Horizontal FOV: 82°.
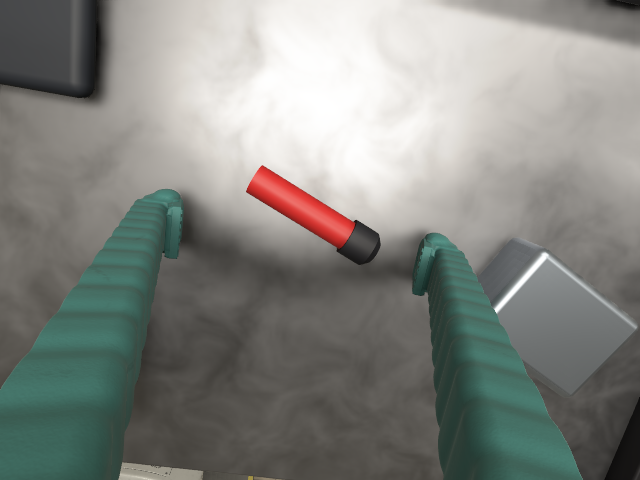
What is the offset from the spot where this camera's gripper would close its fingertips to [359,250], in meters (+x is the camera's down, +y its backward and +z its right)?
(0.009, 0.005, 0.047)

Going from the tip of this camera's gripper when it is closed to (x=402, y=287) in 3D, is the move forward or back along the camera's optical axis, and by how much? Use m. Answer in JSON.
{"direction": "forward", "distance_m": 0.038}

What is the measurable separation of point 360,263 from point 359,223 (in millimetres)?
33

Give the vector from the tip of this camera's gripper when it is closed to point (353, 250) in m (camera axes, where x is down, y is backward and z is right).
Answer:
(0.009, 0.004, 0.042)

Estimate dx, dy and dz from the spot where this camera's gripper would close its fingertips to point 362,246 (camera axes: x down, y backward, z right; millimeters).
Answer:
(6, 6, 49)

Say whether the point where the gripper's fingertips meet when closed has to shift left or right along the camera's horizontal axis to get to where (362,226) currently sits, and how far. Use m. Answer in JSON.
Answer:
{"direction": "right", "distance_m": 0.050}

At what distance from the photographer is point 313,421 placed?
37.2 centimetres

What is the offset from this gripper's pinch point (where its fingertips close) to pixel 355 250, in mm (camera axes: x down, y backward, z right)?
(9, 4, 44)

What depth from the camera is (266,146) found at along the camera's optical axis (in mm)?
307

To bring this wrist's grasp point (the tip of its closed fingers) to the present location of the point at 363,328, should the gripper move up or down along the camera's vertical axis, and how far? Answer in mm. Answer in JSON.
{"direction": "down", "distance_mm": 85}

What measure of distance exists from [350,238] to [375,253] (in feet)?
0.08

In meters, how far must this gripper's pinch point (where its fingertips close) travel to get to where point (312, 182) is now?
0.05

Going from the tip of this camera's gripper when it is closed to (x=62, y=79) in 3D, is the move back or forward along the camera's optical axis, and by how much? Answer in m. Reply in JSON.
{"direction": "back", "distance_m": 0.044}

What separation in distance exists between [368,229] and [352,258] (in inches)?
1.08

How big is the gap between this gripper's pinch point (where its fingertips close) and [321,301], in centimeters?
7.1

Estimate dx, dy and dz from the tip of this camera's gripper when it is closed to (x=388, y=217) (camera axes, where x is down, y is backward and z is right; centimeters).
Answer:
(-1.9, -2.2, 7.5)

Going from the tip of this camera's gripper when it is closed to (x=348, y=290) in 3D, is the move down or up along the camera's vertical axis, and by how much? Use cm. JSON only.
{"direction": "down", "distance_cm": 4.7}

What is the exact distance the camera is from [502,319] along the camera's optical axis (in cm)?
29.7

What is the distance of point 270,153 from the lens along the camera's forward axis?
1.011ft

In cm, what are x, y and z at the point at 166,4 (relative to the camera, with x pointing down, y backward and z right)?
(-17.9, -27.9, -11.7)
